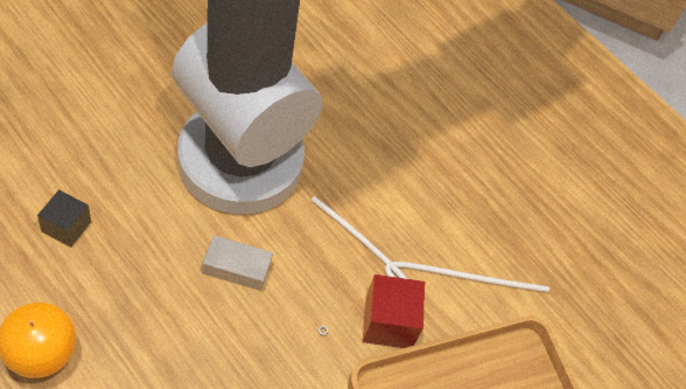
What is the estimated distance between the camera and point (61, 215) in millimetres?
950

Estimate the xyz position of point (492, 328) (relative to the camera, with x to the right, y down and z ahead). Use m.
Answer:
(0.158, 0.142, 0.966)

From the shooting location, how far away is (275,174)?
3.334 feet

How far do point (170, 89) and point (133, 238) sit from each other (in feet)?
0.681

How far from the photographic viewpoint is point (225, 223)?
1.014 m

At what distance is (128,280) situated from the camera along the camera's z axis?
3.155 feet

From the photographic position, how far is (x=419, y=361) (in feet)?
3.141

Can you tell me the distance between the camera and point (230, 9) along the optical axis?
793 mm

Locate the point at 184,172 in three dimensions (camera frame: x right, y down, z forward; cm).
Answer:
(-17.3, -2.4, 100.7)

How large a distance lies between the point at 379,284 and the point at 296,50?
36.5 centimetres

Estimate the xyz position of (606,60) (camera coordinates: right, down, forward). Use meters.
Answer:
(0.356, -0.182, 1.232)

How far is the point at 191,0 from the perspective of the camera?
3.873 feet

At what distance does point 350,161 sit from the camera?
108.3 centimetres

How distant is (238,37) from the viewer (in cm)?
81.8

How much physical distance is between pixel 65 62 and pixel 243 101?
32.7 centimetres

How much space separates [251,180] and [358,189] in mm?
132
